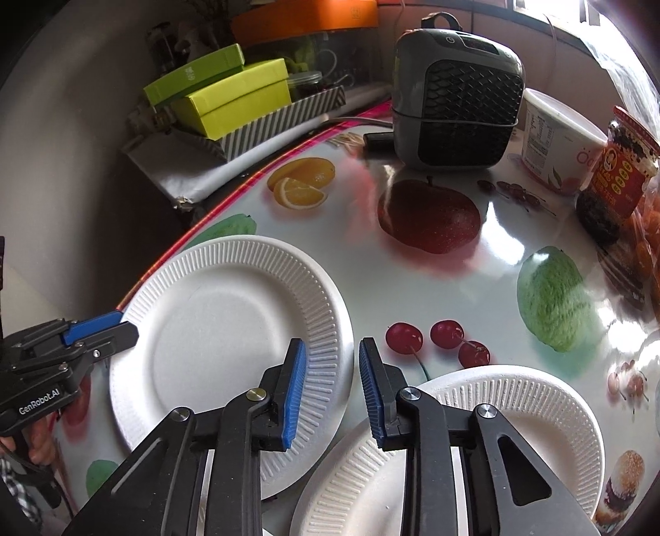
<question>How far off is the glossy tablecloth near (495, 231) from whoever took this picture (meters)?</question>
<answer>Roughly 0.162 m.</answer>
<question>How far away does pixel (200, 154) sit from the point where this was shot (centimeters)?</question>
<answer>Roughly 32.6 cm.</answer>
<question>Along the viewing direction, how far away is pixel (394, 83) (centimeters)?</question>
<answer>Roughly 14.7 cm.</answer>
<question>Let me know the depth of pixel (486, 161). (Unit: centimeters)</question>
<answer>Roughly 18.3 cm.</answer>
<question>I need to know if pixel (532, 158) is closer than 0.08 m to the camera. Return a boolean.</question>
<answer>False</answer>
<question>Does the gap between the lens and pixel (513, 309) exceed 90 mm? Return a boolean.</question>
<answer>True</answer>
